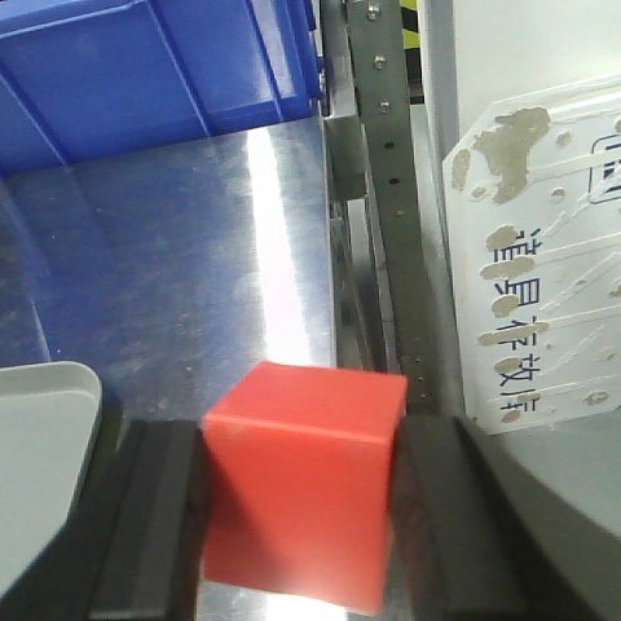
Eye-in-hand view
**How wide is the red block, so I know how far to open the claw?**
around 0.030 m

**Give me the direct distance from the worn white sign seen at (567, 180) to the red block seen at (300, 439).**
around 0.789 m

